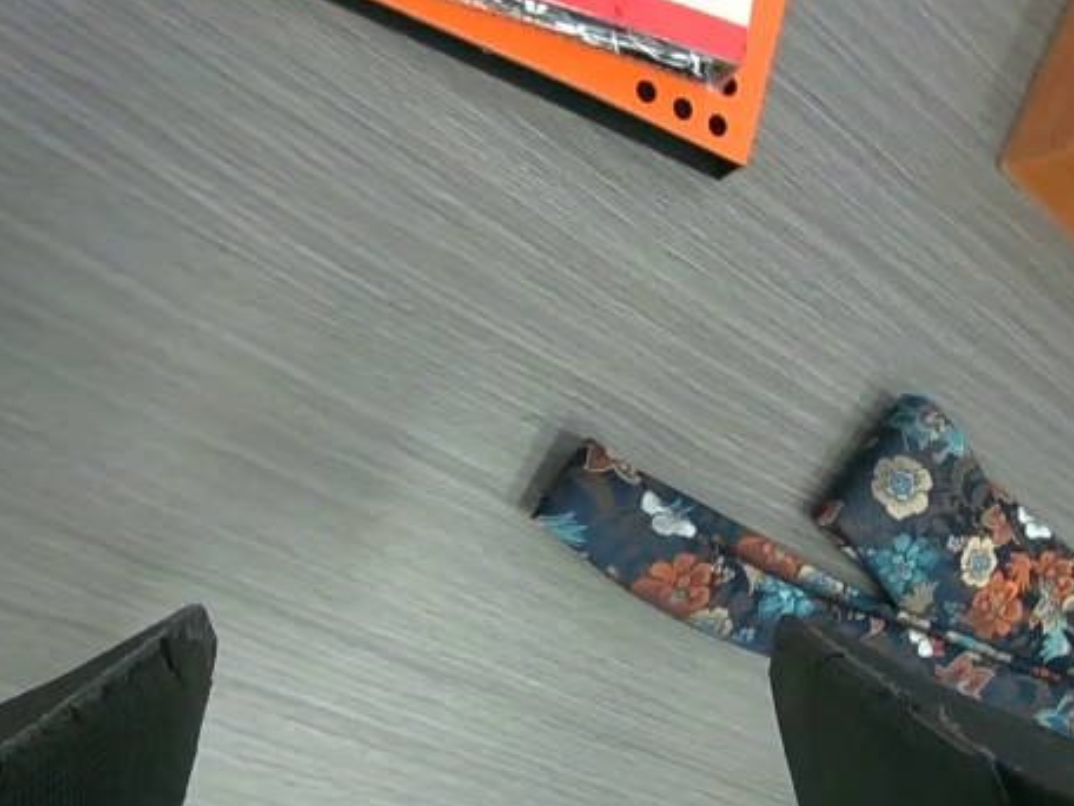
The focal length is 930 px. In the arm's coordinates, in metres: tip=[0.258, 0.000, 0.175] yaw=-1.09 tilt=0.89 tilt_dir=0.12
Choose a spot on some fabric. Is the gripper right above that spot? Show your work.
Fabric: pixel (988, 602)
Where the gripper would land: (305, 540)
Gap right in the picture ≈ 0.285 m
Gap up in the picture ≈ -0.036 m
Picture right, in the arm's axes = (cos(yaw), sin(yaw)) = (cos(-1.09), sin(-1.09)) = (0.462, -0.887)
Picture up, in the arm's axes = (-sin(yaw), cos(yaw)) = (0.887, 0.462)
Move = gap right × picture right + gap up × picture up = 0.285 × (0.462, -0.887) + (-0.036) × (0.887, 0.462) = (0.100, -0.269) m
New position = tip + move = (0.258, 0.000) + (0.100, -0.269) = (0.358, -0.269) m
Length of the move = √(0.100² + (-0.269)²) = 0.287 m
Lined up (within 0.02 m)? 0.287 ≥ 0.02, so no
